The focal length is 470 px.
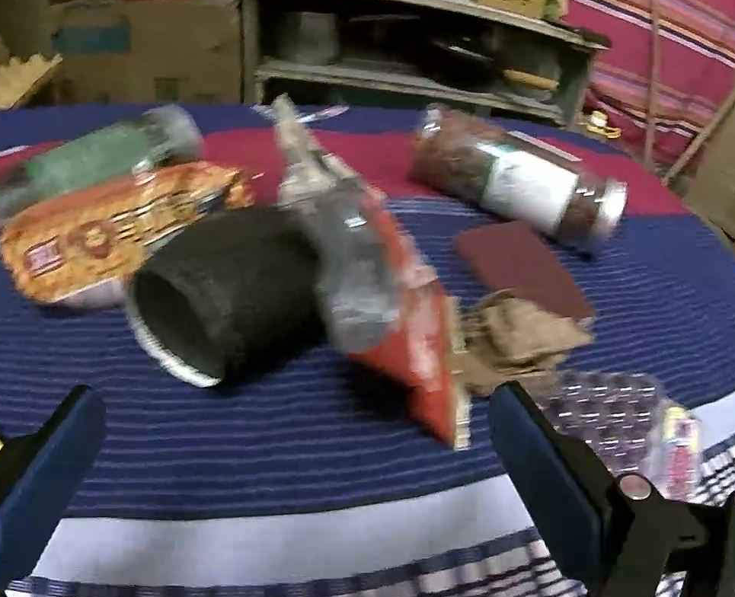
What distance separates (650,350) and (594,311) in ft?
0.160

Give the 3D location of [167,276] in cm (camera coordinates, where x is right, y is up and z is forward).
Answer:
(-7.1, 0.7, 15.7)

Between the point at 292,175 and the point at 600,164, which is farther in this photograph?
the point at 600,164

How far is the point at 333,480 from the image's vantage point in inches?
6.73

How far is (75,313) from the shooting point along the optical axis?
198mm

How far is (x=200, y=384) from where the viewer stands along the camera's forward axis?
0.188 meters

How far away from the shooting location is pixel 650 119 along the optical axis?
1.333m

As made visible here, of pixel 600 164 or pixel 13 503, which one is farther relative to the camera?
pixel 600 164

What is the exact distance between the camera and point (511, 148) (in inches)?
11.25

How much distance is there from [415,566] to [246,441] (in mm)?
82

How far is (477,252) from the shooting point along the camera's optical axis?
0.266 metres

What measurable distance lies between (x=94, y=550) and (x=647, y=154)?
1.766m

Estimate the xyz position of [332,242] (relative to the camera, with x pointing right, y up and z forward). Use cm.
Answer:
(-1.1, 1.8, 14.8)

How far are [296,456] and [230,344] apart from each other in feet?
0.171

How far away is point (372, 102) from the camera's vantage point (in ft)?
3.261

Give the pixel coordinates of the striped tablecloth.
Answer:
(218, 458)

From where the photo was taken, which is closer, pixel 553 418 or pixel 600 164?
pixel 553 418

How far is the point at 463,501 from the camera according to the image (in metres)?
0.173
